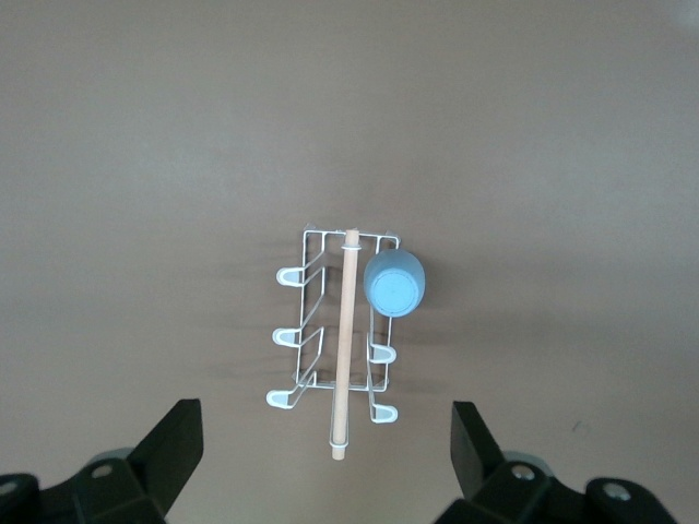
> What's the along-axis gap between the gripper tips and the blue cup? Round it.
About 12 in.
> Estimate the sideways and vertical offset of the blue cup from the gripper's line of sight. Round it.
The move is 2 in to the right and 1 in up.
